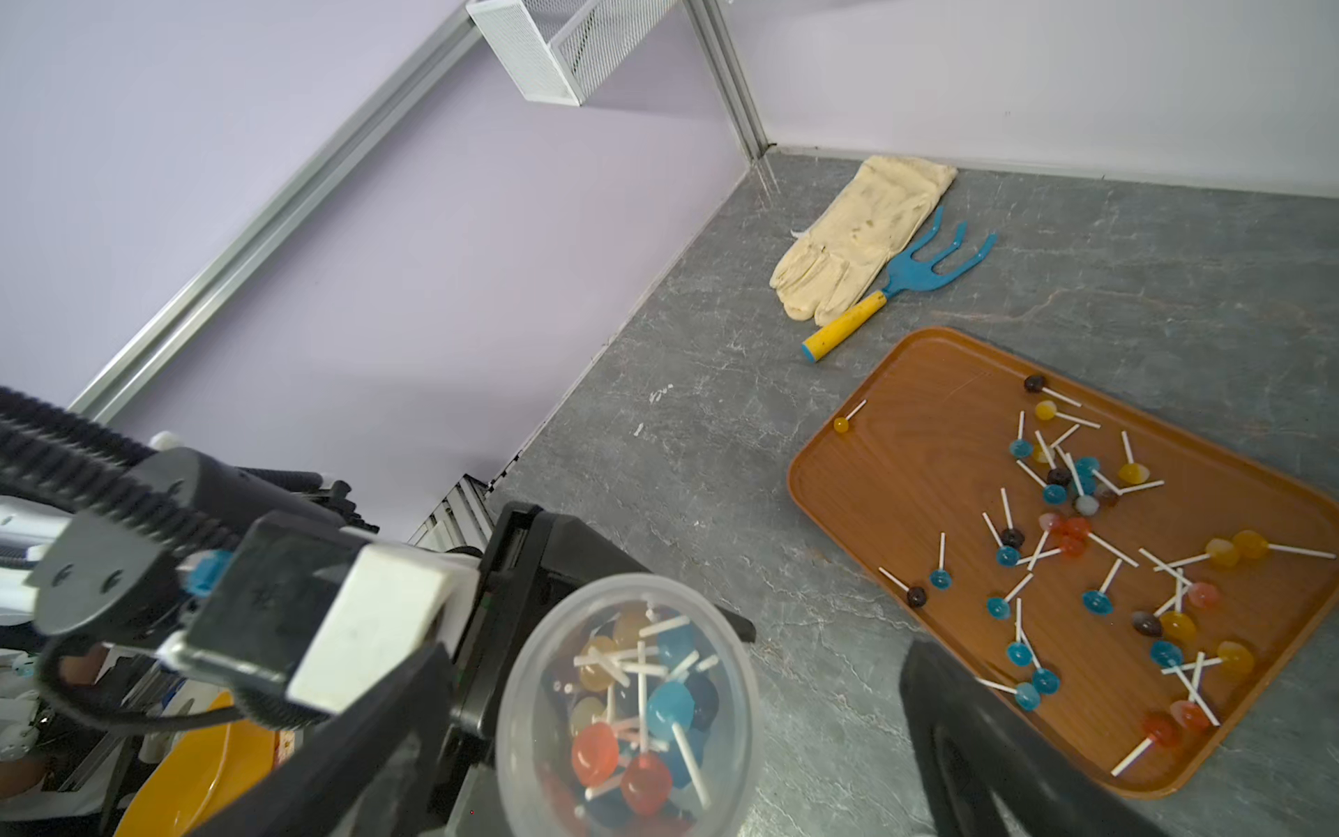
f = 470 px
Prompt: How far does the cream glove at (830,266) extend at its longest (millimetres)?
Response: 248 mm

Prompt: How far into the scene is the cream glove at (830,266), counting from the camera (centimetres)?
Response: 57.7 cm

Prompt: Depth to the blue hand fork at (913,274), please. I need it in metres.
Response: 0.518 m

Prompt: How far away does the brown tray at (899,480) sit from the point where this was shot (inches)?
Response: 16.6 in

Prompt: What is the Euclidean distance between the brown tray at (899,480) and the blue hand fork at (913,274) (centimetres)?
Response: 22.8 cm

